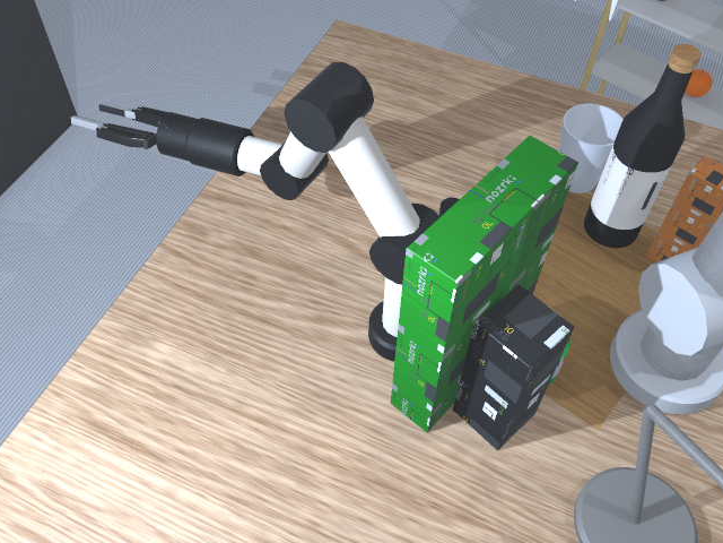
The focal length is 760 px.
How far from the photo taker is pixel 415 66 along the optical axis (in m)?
1.30

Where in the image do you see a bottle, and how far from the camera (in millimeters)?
(642,156), 928 millimeters

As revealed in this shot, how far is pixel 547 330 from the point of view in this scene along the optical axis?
0.75 meters

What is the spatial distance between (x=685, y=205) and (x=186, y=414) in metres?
0.67

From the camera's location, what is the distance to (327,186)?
1127 millimetres

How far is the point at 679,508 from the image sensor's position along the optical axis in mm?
827

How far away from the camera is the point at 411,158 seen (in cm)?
116.4

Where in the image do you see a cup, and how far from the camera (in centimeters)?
(590,130), 111.1 centimeters

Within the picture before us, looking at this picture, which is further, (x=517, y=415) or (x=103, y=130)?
(x=103, y=130)

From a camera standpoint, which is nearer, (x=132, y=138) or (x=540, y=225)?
(x=540, y=225)

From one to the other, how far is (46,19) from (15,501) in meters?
2.15

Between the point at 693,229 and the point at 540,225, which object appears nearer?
the point at 540,225

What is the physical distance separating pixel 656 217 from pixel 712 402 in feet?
0.98

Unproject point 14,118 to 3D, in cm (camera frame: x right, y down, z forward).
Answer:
(-93.0, -41.0, 200.8)

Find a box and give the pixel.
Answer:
(472, 272)

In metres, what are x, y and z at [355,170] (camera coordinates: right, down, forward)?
(-0.006, -0.100, 0.750)

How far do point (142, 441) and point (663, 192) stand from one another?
2.658 feet

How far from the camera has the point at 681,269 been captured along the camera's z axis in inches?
30.82

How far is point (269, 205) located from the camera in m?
1.10

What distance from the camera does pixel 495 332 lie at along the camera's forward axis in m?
0.75
